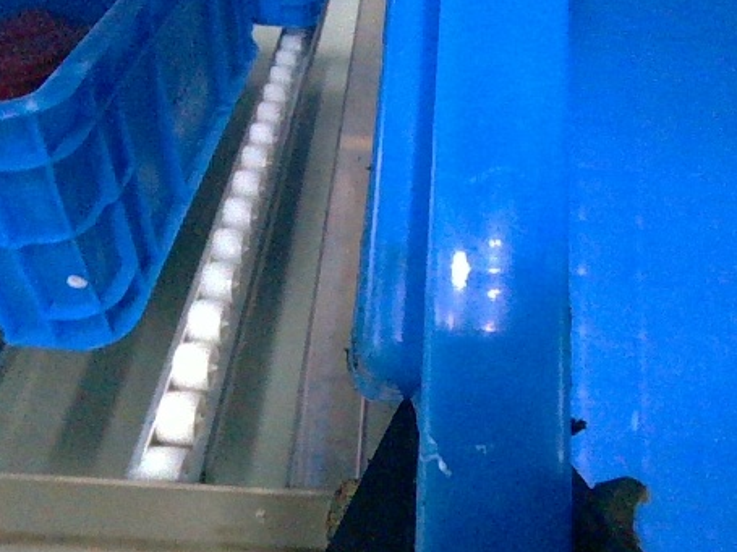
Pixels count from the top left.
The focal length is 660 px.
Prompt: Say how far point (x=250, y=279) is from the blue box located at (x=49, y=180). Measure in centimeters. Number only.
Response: 18.9

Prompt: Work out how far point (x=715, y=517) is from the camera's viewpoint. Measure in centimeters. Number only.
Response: 20.4

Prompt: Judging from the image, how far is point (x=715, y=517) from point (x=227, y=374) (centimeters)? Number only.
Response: 29.3

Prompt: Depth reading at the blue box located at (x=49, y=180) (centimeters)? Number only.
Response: 32.0

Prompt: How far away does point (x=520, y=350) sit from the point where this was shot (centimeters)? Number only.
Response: 6.8

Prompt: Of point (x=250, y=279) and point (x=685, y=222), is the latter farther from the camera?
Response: No.

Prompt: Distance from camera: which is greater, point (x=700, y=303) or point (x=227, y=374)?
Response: point (x=227, y=374)

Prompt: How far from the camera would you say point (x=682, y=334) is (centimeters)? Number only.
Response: 22.1

